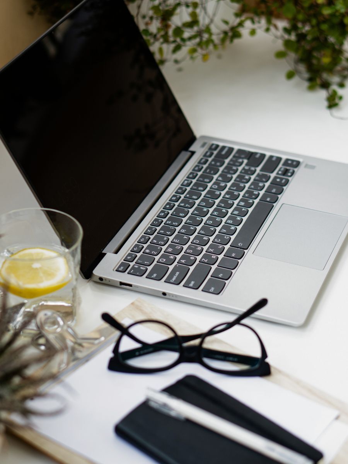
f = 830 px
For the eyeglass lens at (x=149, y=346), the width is 5.8 centimeters.
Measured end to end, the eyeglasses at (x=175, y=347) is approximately 14.3 centimeters.
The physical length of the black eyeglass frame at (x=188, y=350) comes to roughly 14.3 centimeters.
